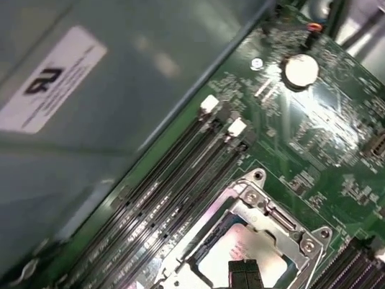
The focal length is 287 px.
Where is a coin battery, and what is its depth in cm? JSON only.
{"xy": [300, 70], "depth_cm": 17.4}
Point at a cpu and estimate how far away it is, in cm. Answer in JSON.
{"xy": [236, 244], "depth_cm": 17.1}
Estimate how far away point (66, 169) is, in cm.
11.0
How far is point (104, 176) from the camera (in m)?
0.156
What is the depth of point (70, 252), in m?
0.177
